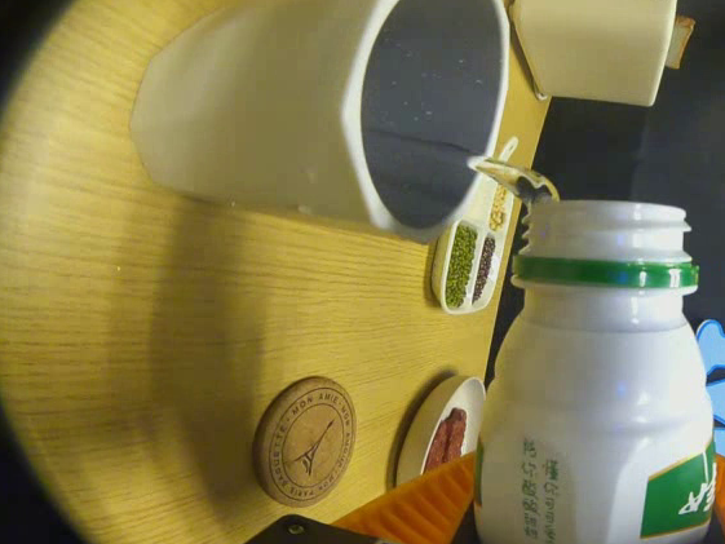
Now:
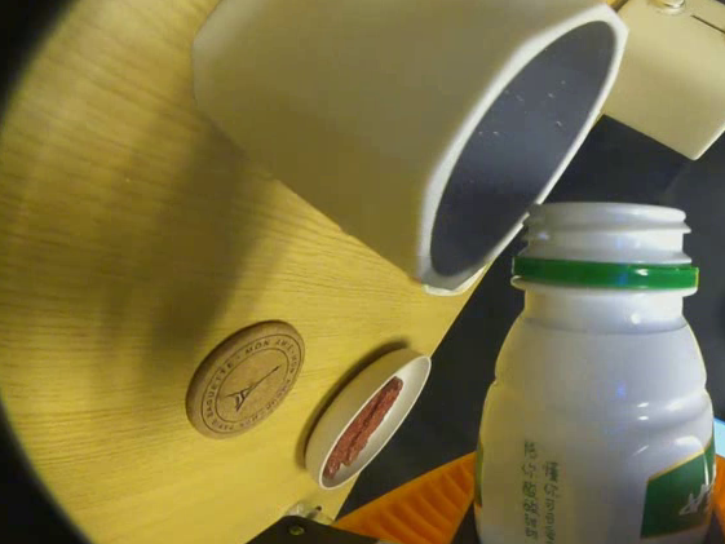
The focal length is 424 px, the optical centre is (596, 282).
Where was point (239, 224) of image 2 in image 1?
[237, 291]
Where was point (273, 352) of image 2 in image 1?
[320, 407]
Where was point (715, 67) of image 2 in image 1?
[625, 13]
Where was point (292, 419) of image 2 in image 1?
[370, 473]
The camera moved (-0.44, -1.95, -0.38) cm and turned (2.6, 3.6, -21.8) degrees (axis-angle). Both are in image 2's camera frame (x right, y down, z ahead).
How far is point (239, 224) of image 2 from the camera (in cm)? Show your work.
Match in image 1: (237, 291)
Lens distortion: too large to triangulate
Depth by eye ≈ 11.9 cm
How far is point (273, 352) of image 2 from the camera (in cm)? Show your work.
Match in image 1: (320, 407)
Lens distortion: too large to triangulate
Depth by eye ≈ 16.8 cm
